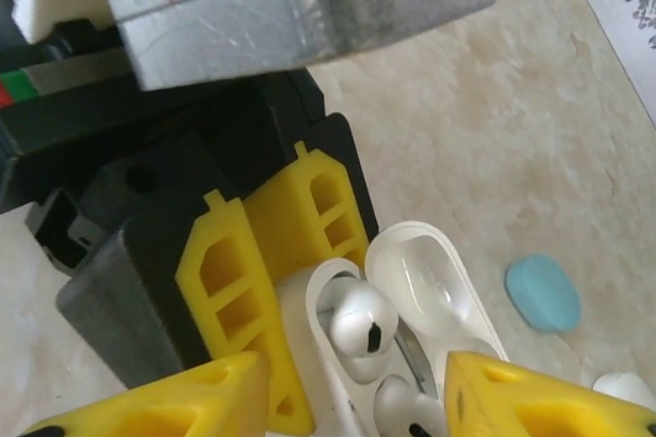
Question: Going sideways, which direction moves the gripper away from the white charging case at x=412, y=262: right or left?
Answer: left

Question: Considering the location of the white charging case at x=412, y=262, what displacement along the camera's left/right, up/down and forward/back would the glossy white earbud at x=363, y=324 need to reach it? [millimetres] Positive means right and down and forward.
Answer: [+12, -12, +11]

